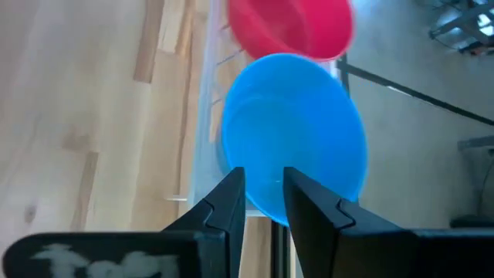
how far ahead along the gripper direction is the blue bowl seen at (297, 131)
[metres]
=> 0.108
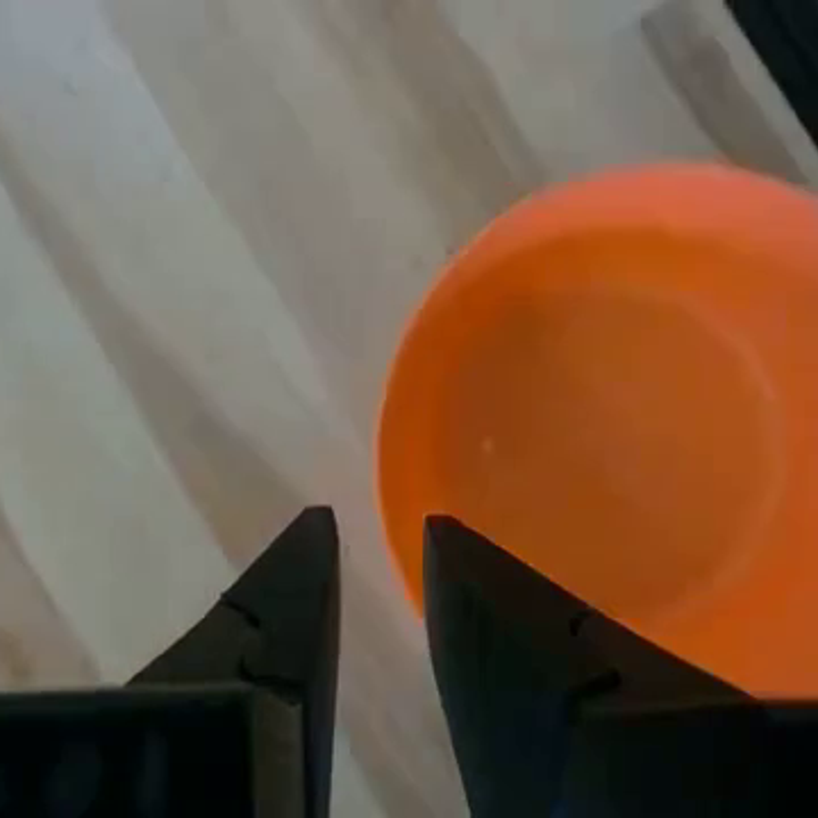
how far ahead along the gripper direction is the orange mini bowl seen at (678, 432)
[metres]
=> 0.066
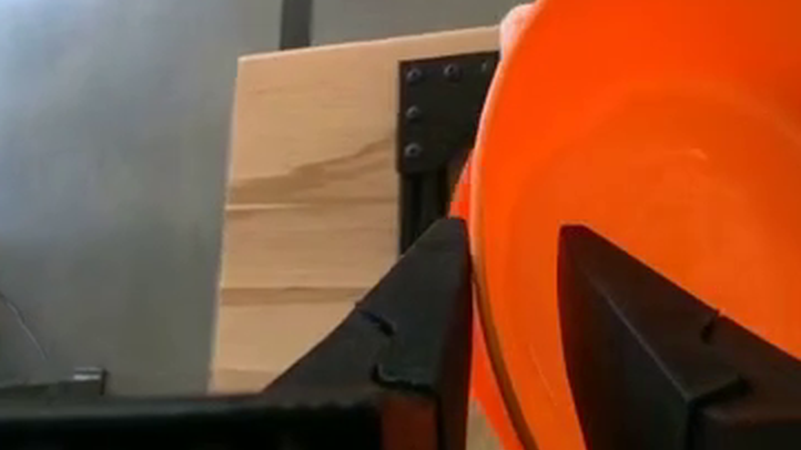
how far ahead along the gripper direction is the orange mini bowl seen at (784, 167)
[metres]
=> 0.046
